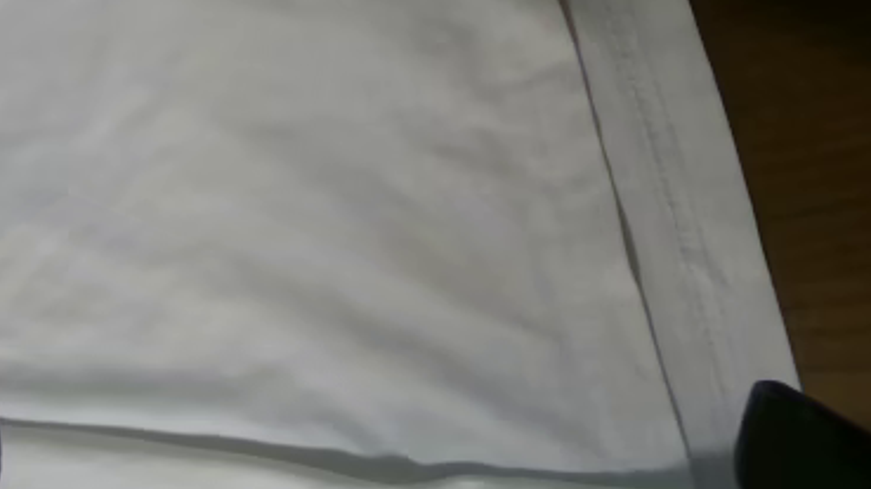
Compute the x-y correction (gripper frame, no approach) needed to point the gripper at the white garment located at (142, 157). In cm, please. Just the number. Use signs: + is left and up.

7.3, -3.1

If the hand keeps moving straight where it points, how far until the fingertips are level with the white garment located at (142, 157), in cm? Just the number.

15.6

